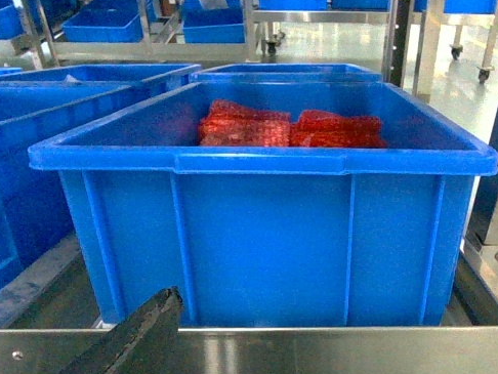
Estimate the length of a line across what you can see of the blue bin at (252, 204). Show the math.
True span ≈ 31.4 cm
Opposite edges: (69, 204), (467, 204)
Span in pixels = 467 - 69 = 398 px
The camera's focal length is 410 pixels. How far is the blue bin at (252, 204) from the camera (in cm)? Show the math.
Distance = focal length · true span / span in pixels = 410 · 31.4 / 398 = 32.3 cm
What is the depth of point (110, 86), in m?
0.736
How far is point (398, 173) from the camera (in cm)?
30.5
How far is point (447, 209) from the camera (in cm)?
31.7
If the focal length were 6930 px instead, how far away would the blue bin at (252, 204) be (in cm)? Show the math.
Distance = focal length · true span / span in pixels = 6930 · 31.4 / 398 = 546.7 cm
